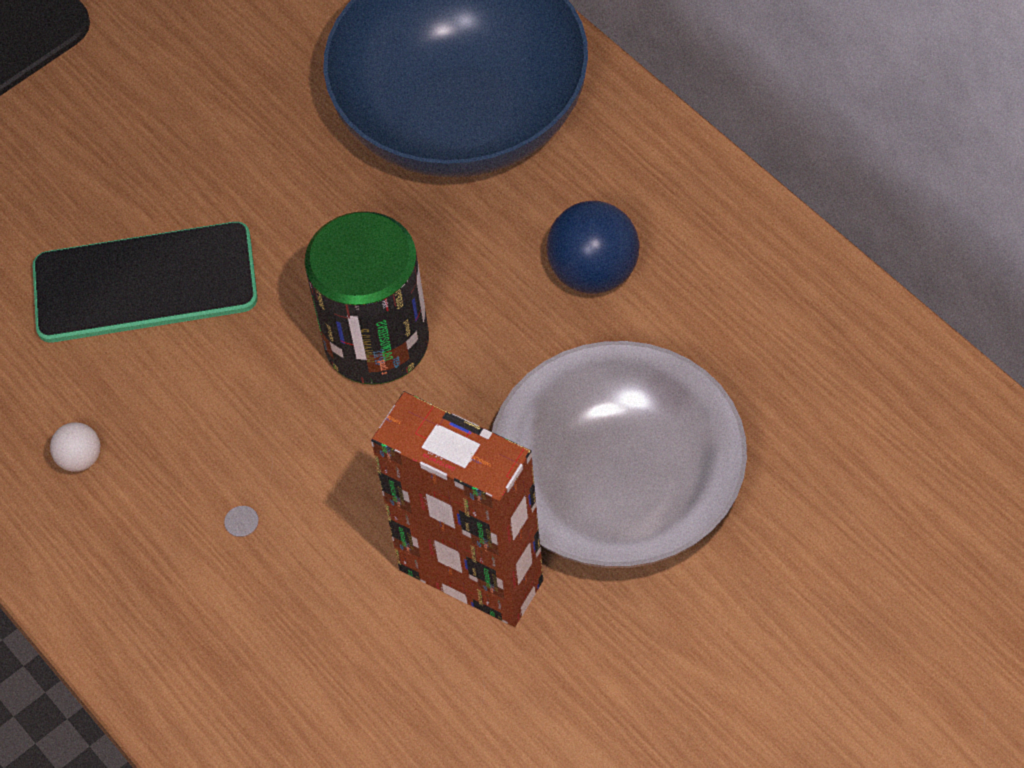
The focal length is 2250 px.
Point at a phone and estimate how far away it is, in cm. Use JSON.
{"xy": [144, 281], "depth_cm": 160.6}
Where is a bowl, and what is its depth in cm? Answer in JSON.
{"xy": [626, 452], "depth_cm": 151.8}
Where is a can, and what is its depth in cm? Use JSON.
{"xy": [368, 297], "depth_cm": 146.8}
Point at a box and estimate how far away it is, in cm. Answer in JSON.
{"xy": [460, 507], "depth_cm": 134.7}
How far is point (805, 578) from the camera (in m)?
1.47
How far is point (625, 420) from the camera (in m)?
1.53
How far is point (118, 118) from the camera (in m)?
1.69
